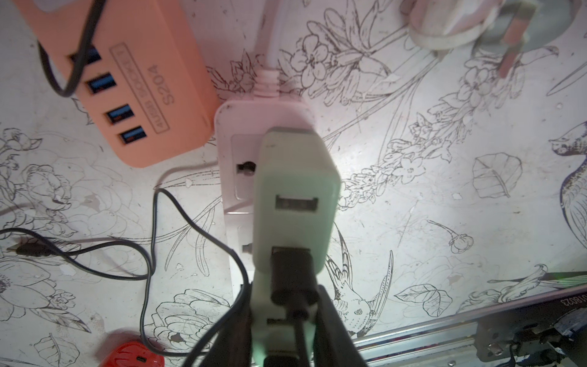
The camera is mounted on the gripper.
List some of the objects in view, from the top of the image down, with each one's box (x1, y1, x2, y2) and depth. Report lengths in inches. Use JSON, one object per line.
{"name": "orange usb hub", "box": [13, 0, 220, 167], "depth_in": 3.4}
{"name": "white power plug", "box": [215, 95, 315, 279], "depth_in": 3.8}

